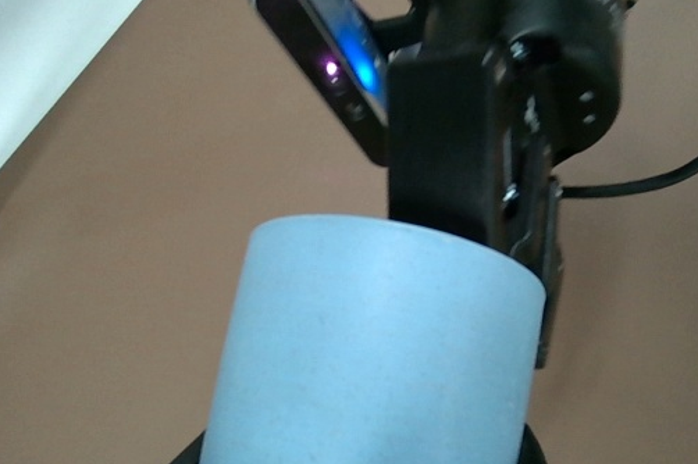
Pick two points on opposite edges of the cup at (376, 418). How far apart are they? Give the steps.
Real size: about 6.4 cm
Edges: (214, 390), (518, 443)
Size in the image = sqrt((518 - 214)^2 + (443 - 390)^2) = 309 px
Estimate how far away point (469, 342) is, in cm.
10.2
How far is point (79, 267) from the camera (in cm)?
50.5
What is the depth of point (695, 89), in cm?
51.5
